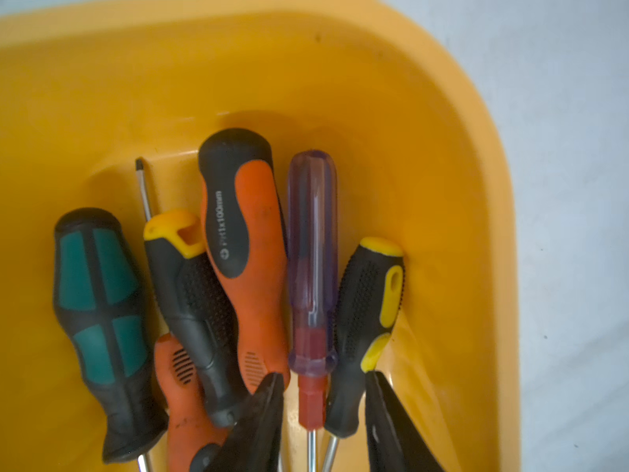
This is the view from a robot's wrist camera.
**Question:** In terms of distance to the camera, which is greater: the black-and-yellow-handled screwdriver near x=365, y=311 or the spot at pixel x=80, y=80?
**Answer:** black-and-yellow-handled screwdriver near x=365, y=311

**Question:** 300 mm — is the spot at pixel x=548, y=322 closer than that to the camera? True or false?
**Answer:** True.

**Question:** Which of the spot at pixel x=295, y=430 and the spot at pixel x=36, y=344 is the camera farther from?
**Answer:** spot at pixel x=295, y=430

